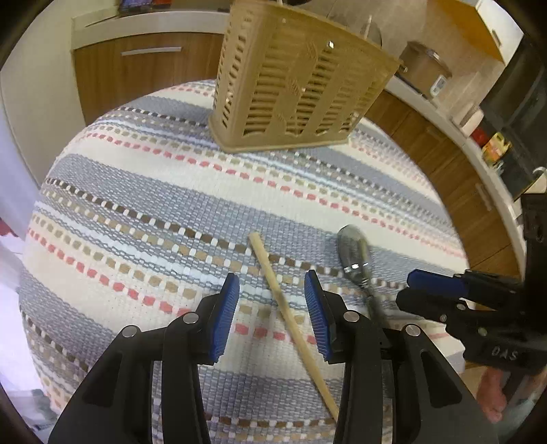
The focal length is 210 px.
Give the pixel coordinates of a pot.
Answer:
[424, 65]

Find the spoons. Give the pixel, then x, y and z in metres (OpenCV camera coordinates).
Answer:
[354, 256], at (0.068, 0.026, 0.167)

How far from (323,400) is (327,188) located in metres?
0.194

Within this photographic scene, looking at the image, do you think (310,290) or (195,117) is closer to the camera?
(310,290)

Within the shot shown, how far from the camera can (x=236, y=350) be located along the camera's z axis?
4.56 inches

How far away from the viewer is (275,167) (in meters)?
0.202

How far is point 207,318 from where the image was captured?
78 millimetres

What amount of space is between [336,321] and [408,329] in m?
0.031

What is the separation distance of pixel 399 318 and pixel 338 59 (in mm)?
240

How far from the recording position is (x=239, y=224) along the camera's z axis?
16.0 cm

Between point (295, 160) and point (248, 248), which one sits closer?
point (248, 248)

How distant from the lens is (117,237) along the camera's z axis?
0.124 metres

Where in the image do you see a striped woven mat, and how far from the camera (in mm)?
[154,219], 140 mm

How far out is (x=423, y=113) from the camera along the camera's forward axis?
1.680 feet

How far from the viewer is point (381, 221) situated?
213mm

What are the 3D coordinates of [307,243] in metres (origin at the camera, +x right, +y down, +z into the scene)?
(0.028, 0.015, 0.170)

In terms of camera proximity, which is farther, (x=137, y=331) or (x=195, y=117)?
(x=195, y=117)

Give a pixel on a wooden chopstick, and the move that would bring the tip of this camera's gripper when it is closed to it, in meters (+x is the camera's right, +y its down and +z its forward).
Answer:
(291,318), offset (0.013, 0.030, 0.006)

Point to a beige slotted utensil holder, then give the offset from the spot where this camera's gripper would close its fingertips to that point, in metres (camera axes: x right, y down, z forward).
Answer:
[297, 82], offset (0.021, -0.155, 0.015)

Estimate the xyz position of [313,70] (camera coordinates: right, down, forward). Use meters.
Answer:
(0.033, -0.129, 0.137)

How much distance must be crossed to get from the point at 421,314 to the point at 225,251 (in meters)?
0.150

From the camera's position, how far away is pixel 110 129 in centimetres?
16.4
